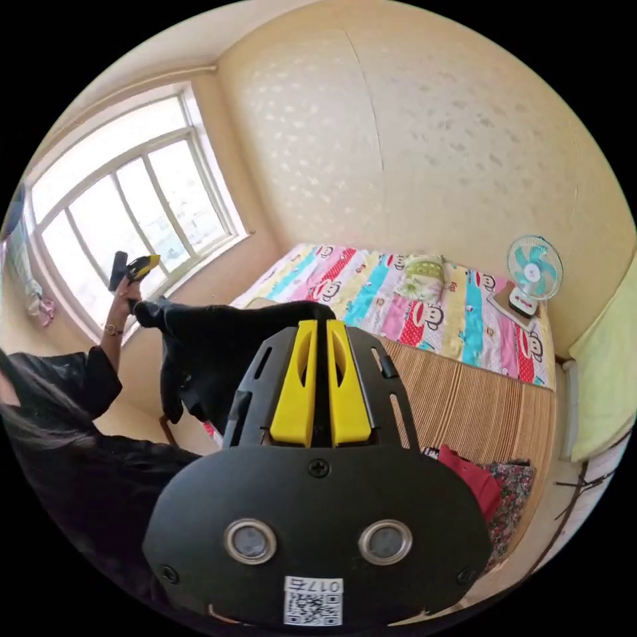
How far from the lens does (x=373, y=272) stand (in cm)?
128.6

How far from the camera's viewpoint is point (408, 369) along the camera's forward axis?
0.791 metres

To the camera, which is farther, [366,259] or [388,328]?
[366,259]

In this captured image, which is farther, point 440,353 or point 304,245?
point 304,245

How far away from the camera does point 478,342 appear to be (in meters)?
0.743

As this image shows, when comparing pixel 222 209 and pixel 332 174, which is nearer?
pixel 332 174

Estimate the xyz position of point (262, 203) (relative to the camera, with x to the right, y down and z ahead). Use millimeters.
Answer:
(-599, -1304, 1663)

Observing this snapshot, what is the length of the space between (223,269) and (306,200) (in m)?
1.049

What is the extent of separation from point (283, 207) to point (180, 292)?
4.253ft

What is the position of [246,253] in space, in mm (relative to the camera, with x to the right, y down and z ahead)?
(-783, -778, 1823)

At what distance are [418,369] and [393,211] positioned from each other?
42.26 inches

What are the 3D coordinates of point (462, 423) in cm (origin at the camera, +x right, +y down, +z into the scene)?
(60.7, 41.2, 56.0)

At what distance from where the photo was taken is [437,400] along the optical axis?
661 millimetres

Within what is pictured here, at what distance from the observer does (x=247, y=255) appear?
1.838 meters

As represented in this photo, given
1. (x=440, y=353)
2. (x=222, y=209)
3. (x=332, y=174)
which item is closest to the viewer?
(x=440, y=353)

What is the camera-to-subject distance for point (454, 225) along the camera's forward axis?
2.968 feet

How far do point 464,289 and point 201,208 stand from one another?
95.91 inches

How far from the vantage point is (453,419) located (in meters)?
0.587

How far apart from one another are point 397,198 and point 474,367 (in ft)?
3.748

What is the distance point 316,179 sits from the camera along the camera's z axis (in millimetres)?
1202

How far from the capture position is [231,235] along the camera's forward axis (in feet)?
5.833

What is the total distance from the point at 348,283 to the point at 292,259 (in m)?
0.702

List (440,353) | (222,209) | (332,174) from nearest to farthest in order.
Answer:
(440,353)
(332,174)
(222,209)
